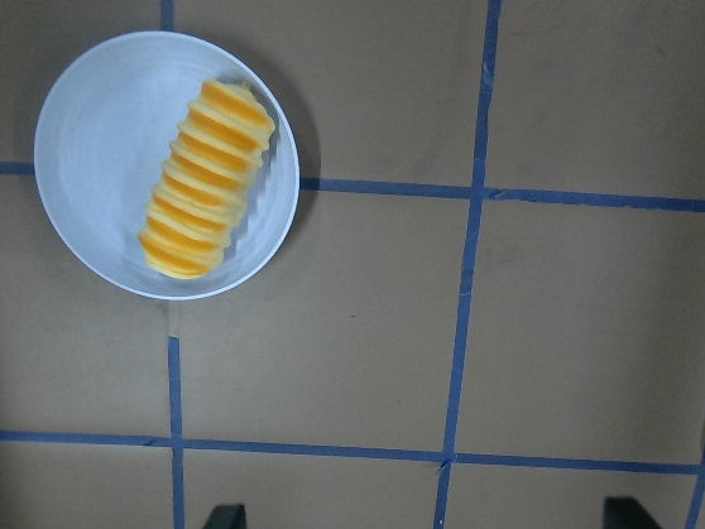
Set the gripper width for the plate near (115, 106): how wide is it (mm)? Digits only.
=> 198
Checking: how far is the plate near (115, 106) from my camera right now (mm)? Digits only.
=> 454
